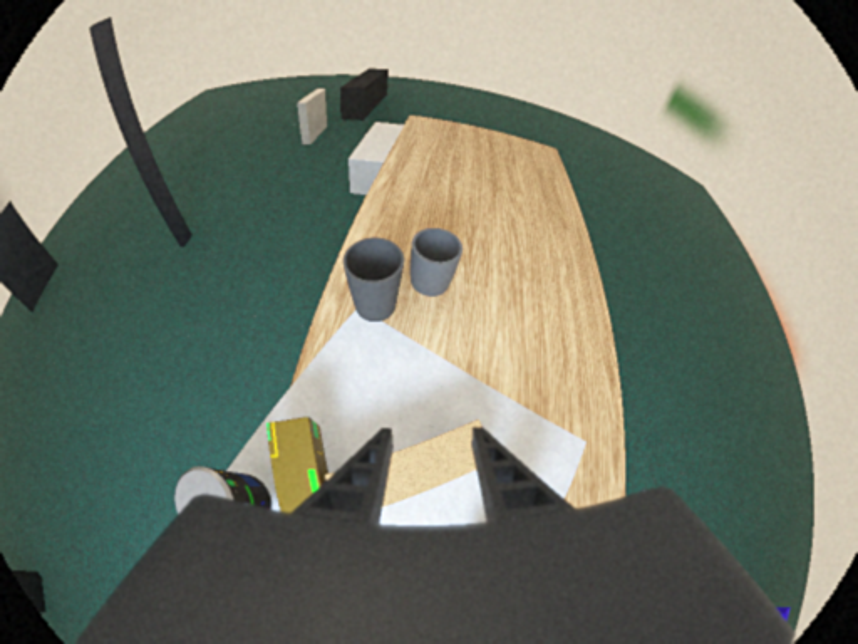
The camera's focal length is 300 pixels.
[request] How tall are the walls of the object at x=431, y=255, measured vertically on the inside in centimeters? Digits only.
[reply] 7.5
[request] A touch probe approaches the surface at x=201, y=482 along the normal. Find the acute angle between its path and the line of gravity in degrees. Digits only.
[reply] 1
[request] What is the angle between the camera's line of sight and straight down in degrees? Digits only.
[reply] 31
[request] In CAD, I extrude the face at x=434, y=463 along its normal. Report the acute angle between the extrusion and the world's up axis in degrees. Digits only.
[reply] 0
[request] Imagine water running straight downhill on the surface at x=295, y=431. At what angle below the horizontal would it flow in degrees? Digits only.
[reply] 0
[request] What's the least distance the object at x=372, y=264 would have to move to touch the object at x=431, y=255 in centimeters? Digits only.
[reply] 2.5
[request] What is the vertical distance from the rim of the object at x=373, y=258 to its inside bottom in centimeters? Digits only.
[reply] 10.0
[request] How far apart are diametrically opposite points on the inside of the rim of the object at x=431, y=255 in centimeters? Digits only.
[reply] 6.4
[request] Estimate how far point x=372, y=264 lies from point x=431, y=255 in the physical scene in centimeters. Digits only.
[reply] 10.5
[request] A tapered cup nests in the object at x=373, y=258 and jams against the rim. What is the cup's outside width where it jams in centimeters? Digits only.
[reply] 6.9
